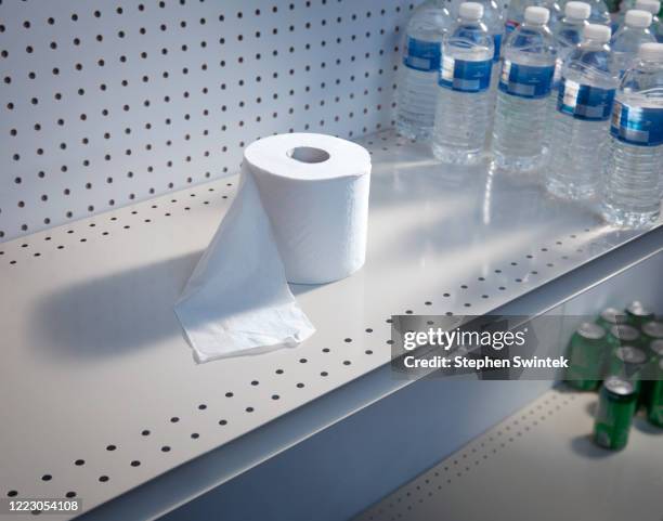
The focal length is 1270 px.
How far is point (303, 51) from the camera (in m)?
1.427
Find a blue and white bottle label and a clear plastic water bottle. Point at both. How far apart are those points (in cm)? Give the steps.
Blue and white bottle label: pixel (525, 79), depth ≈ 139.4 cm
Clear plastic water bottle: pixel (637, 143), depth ≈ 129.7 cm
Offset in the image plane ≈ 12.7 cm
Depth offset = 139.4 - 129.7 = 9.7 cm
Straight-line distance = √(offset in the image plane² + depth offset²) = √(12.7² + 9.7²) = 16.0 cm
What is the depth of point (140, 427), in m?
1.072
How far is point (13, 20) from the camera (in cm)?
120.3
